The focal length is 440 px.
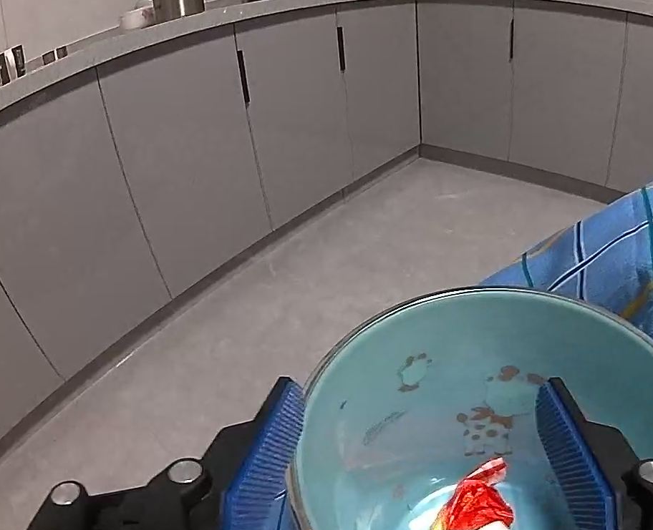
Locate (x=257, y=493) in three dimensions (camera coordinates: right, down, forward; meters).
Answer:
(-0.016, 0.047, 0.083)

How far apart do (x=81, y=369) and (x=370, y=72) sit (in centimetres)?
131.9

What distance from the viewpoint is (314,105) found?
4.405 ft

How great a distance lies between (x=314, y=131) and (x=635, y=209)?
46.25 inches

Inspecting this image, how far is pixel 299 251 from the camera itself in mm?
1447

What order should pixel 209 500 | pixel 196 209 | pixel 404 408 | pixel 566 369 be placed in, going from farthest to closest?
1. pixel 196 209
2. pixel 404 408
3. pixel 566 369
4. pixel 209 500

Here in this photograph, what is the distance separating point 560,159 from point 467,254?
0.566 meters

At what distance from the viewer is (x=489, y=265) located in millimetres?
1247

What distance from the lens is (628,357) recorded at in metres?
0.215

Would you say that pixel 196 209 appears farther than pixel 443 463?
Yes

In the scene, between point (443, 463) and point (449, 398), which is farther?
point (443, 463)

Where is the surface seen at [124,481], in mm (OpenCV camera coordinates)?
(-481, 471, 839)

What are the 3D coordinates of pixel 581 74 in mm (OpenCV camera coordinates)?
(821, -658, 1205)

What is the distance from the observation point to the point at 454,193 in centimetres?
161.7

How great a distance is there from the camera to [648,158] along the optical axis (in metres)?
1.173

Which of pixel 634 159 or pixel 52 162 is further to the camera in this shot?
pixel 634 159

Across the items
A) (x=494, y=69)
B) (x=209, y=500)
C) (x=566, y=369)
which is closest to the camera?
(x=209, y=500)

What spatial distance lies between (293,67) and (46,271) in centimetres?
87.8

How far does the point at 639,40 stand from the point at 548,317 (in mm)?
1326

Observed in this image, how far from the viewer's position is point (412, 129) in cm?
176.9

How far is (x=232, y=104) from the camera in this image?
3.701 ft

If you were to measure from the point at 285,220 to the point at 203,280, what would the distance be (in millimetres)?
334

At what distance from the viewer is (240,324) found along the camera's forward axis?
3.948 ft
